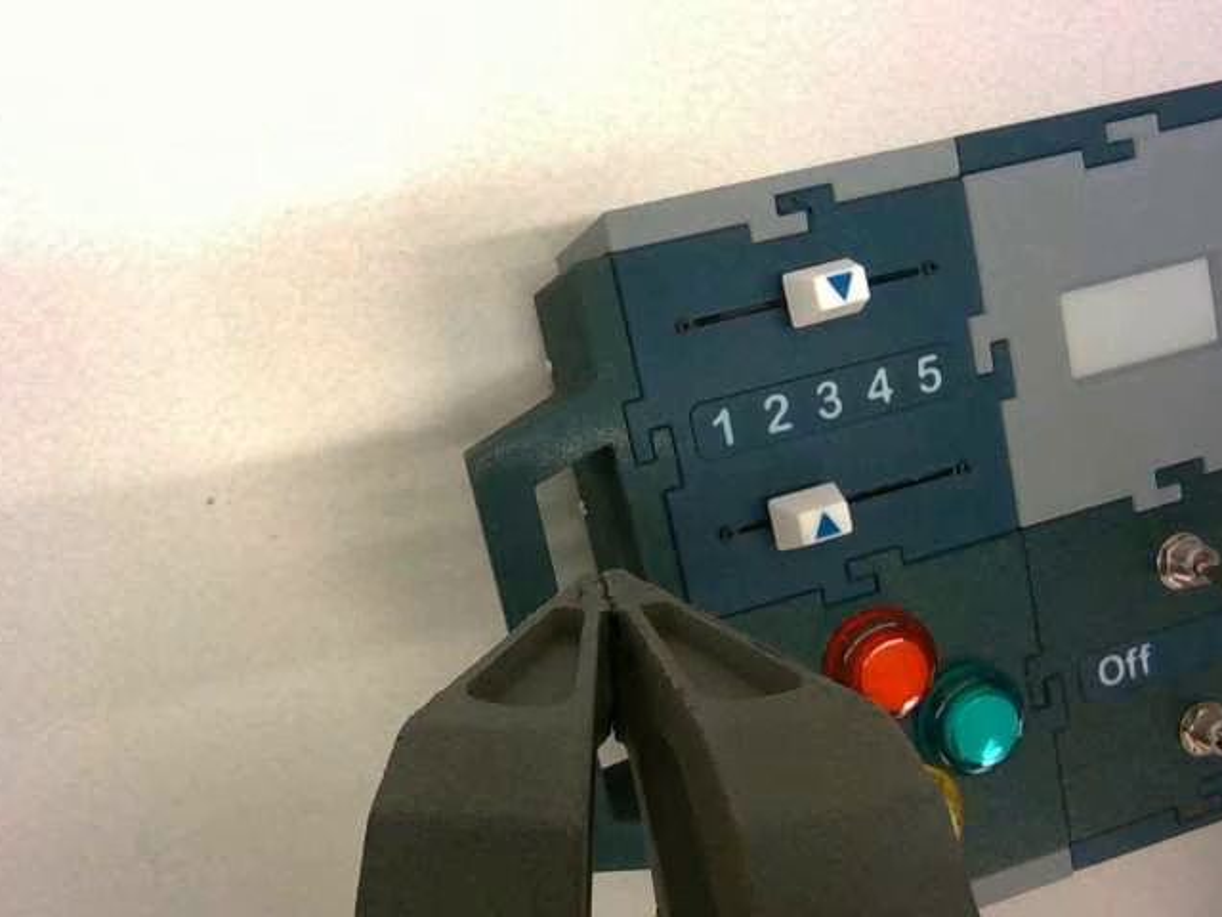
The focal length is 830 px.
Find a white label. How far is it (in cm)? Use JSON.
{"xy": [1140, 318], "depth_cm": 23.7}
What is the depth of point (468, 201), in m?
0.29
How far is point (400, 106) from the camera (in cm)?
28.4
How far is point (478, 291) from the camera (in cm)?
29.3
